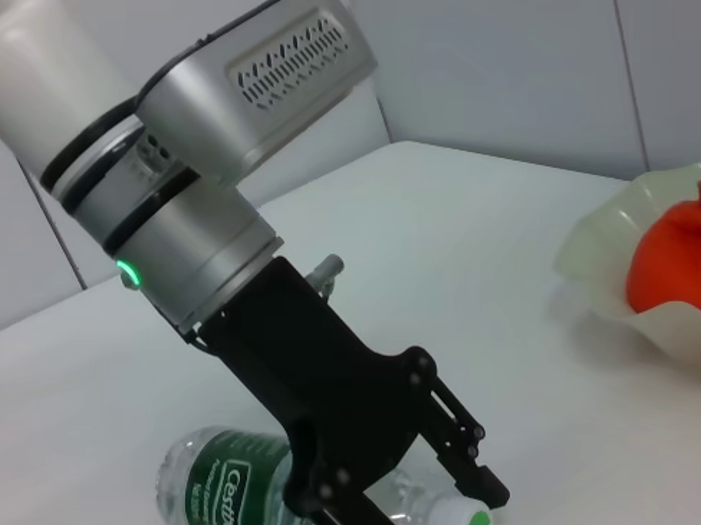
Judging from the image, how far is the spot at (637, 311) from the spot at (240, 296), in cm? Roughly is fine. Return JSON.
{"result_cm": 26}
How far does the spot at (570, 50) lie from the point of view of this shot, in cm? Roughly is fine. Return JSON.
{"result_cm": 73}
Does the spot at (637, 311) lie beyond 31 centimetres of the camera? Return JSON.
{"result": true}
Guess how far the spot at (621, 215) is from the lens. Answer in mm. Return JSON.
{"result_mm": 560}
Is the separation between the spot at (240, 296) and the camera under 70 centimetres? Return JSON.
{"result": true}
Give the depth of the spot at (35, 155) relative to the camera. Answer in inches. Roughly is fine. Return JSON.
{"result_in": 13}
